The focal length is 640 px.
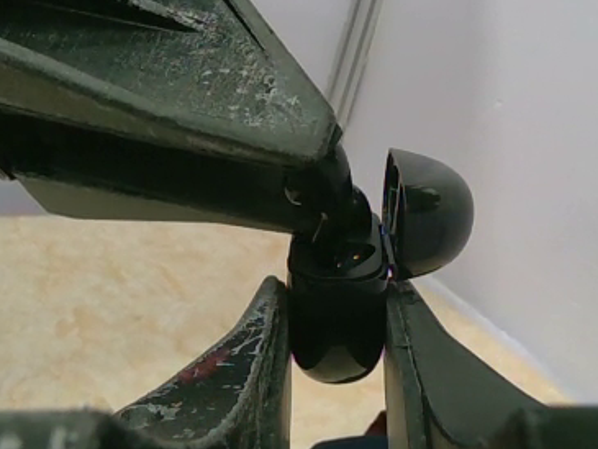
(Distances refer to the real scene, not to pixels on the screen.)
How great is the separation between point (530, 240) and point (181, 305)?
39.9 cm

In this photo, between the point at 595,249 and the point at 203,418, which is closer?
the point at 203,418

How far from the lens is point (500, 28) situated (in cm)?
75.2

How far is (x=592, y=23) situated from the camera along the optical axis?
2.146 ft

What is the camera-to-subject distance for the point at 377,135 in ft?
3.068

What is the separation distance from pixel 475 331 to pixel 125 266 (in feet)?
1.332

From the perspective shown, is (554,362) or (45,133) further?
(554,362)

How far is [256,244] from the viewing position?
0.824 m

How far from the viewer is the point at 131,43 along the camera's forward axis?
0.414 feet

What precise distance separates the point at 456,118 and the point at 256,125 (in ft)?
2.420

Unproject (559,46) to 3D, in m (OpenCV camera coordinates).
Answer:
(0.292, -0.200, 0.687)

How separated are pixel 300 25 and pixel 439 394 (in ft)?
2.836

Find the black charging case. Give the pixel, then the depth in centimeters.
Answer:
(336, 328), 12.5 centimeters

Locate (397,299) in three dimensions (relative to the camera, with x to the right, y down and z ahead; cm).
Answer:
(2.0, 1.5, 12.8)

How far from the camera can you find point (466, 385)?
0.085 metres

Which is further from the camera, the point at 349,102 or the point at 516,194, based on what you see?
the point at 349,102

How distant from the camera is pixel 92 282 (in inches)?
25.43

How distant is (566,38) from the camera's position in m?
0.681
